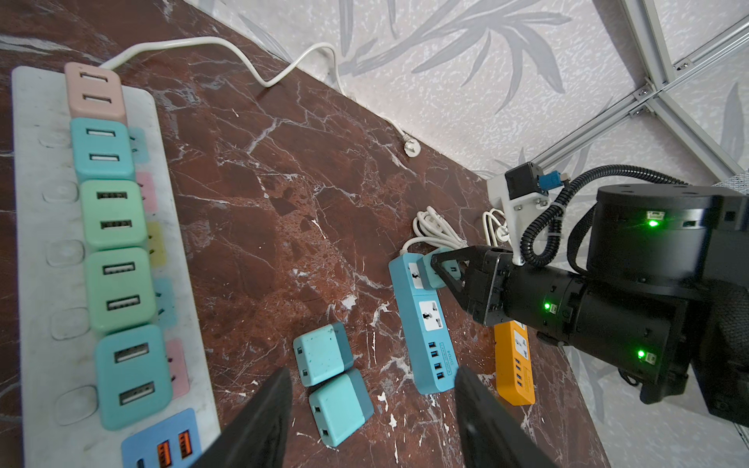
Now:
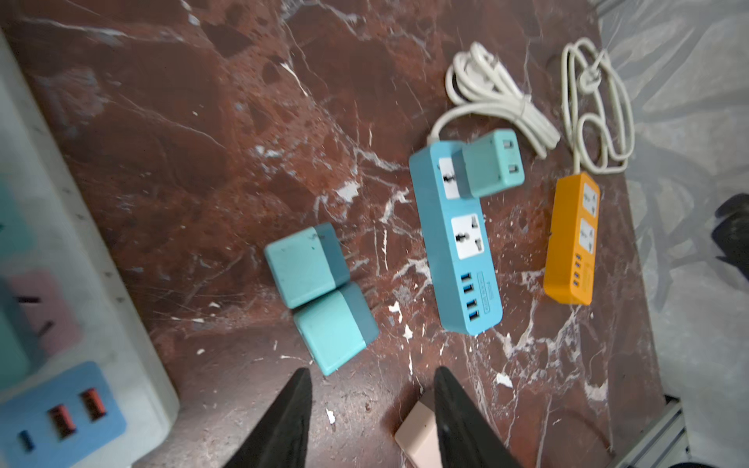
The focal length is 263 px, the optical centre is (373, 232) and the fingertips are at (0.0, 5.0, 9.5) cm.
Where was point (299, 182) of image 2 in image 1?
[317, 294]
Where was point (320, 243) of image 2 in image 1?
[335, 335]
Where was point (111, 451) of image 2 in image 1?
out of view
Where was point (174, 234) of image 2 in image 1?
[237, 325]
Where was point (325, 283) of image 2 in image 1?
[338, 366]
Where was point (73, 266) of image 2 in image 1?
[193, 339]
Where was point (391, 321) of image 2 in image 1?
[379, 409]
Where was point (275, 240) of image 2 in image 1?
[300, 334]
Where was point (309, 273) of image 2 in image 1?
[328, 358]
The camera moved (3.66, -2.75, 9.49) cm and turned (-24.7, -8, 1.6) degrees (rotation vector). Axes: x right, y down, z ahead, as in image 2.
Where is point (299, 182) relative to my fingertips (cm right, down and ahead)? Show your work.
In image 1: (317, 294)
Lens distortion: small
Without the rotation = (317, 294) rotated by (24.7, 8, -1.6) degrees = (355, 180)
Parallax in x = 355 - 299 = 56 px
Pixels from centre = 355 - 373 = -18 px
Depth = (focal length · move right - pixels from centre · move ahead) / parallax = (263 · 3.66 - (-18) · 9.49) / 56 = (962.58 - (-170.82)) / 56 = 1133.4 / 56 = 20.2 cm
Right of the camera ≈ -5.7 cm
Down from the camera ≈ -3.6 cm
Offset = (right, down, depth) - fingertips = (-5.7, -3.6, 20.2) - (0.0, 5.0, 9.5) = (-5.7, -8.6, 10.7) cm
If I closed now, would that point be between the fingertips? no
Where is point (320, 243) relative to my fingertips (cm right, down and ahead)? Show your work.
In image 1: (335, 335)
Lens distortion: small
Without the rotation = (335, 335) rotated by (24.7, 8, -1.6) degrees = (375, 217)
Parallax in x = 375 - 320 = 55 px
Pixels from centre = 375 - 373 = 2 px
Depth = (focal length · move right - pixels from centre · move ahead) / parallax = (263 · 3.66 - 2 · 9.49) / 55 = (962.58 - 18.98) / 55 = 943.6 / 55 = 17.2 cm
Right of the camera = (x - centre x) · depth / focal length = (320 - 373) · 17.2 / 263 = -3.5 cm
Down from the camera = (y - centre y) · depth / focal length = (243 - 232) · 17.2 / 263 = 0.7 cm
Offset = (right, down, depth) - fingertips = (-3.5, 0.7, 17.2) - (0.0, 5.0, 9.5) = (-3.5, -4.3, 7.7) cm
If I closed now, would that point be between the fingertips? no
